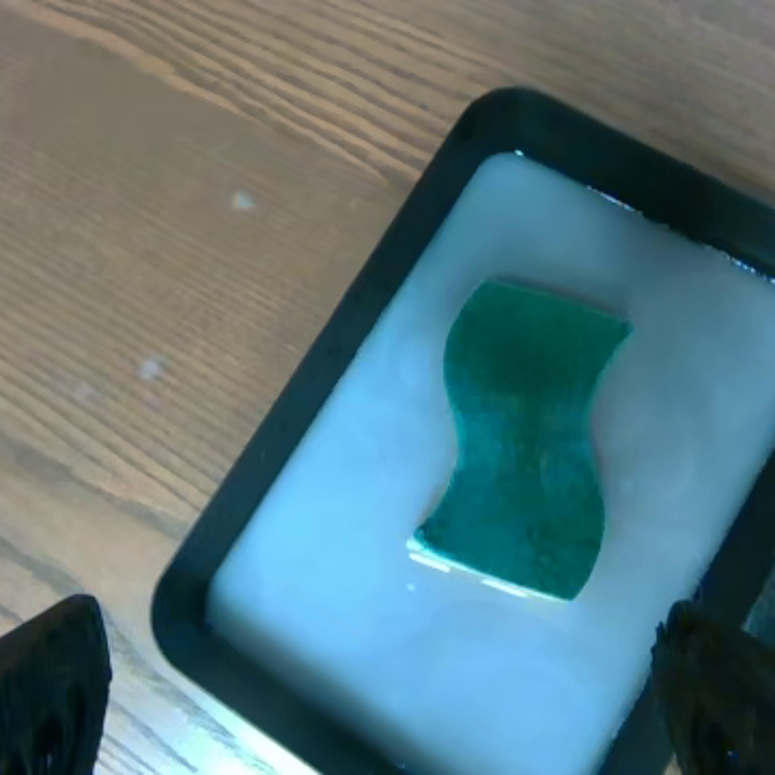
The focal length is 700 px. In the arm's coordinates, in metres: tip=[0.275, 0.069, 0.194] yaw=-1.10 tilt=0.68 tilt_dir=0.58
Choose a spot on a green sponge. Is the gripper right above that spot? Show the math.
Green sponge: at (513, 526)
Where the gripper would land: (418, 574)
Error right in the image ≈ 0.037 m
Error up in the image ≈ 0.019 m
Image right, in the arm's axes = (cos(yaw), sin(yaw)) = (cos(-1.10), sin(-1.10)) = (0.454, -0.891)
Image up, in the arm's axes = (-sin(yaw), cos(yaw)) = (0.891, 0.454)
Move = error right × image right + error up × image up = 0.037 × (0.454, -0.891) + 0.019 × (0.891, 0.454) = (0.034, -0.024) m
New position = tip + move = (0.275, 0.069) + (0.034, -0.024) = (0.309, 0.045) m
Distance to move = √(0.034² + (-0.024)²) = 0.042 m
Lined up (within 0.02 m)? 0.042 ≥ 0.02, so no
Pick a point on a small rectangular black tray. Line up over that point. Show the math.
Small rectangular black tray: at (522, 121)
Where the gripper would land: (418, 574)
Error right in the image ≈ 0.044 m
Error up in the image ≈ 0.188 m
Image right, in the arm's axes = (cos(yaw), sin(yaw)) = (cos(-1.10), sin(-1.10)) = (0.454, -0.891)
Image up, in the arm's axes = (-sin(yaw), cos(yaw)) = (0.891, 0.454)
Move = error right × image right + error up × image up = 0.044 × (0.454, -0.891) + 0.188 × (0.891, 0.454) = (0.187, 0.046) m
New position = tip + move = (0.275, 0.069) + (0.187, 0.046) = (0.462, 0.115) m
Distance to move = √(0.187² + 0.046²) = 0.193 m
Lined up before the move (within 0.02 m)? 0.193 ≥ 0.02, so no
